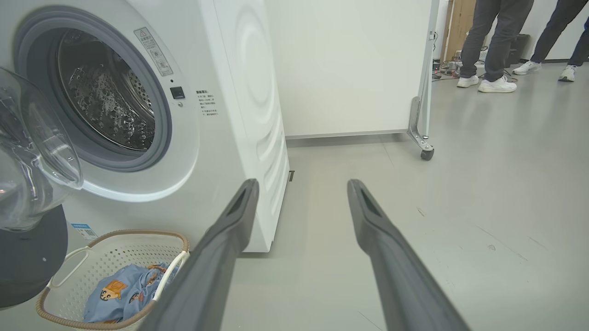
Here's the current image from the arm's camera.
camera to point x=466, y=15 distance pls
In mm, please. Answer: ~2242 mm
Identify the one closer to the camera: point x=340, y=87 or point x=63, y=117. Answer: Point x=63, y=117
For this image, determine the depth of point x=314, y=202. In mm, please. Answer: ~816 mm
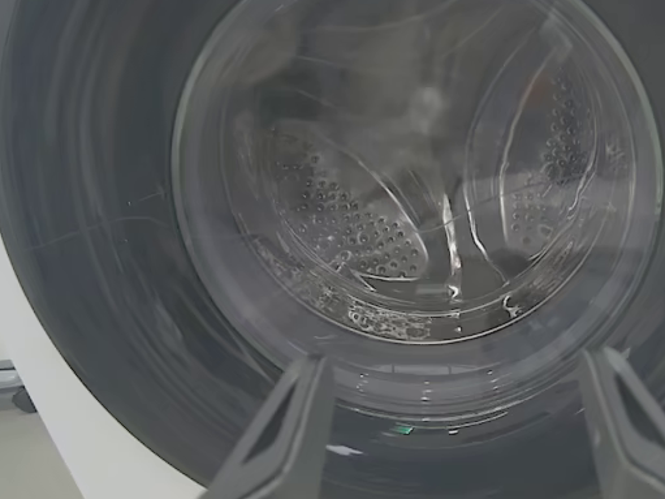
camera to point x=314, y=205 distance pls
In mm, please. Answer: ~455 mm
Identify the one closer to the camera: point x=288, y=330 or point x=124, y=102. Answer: Point x=124, y=102
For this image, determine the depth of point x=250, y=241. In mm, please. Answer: ~454 mm
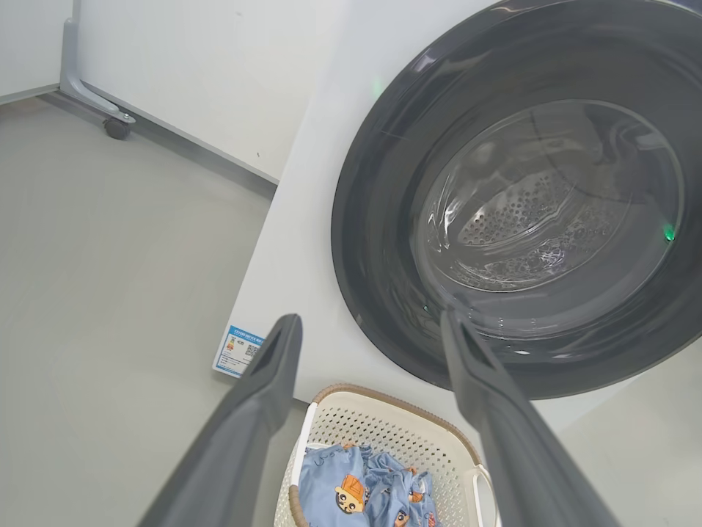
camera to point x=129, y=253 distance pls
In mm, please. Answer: ~729 mm
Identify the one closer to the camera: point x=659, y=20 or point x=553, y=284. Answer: Point x=659, y=20
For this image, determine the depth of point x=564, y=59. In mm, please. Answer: ~309 mm
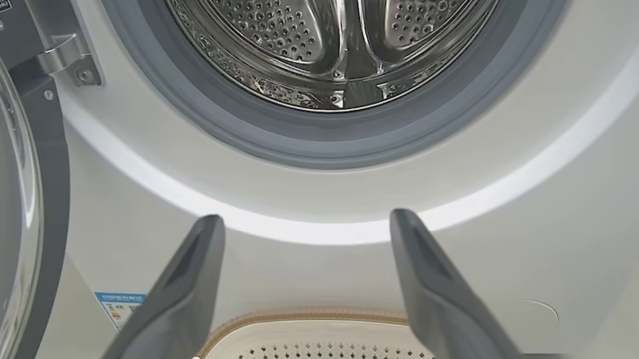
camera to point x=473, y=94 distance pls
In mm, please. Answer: ~348 mm
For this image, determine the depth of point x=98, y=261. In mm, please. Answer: ~463 mm
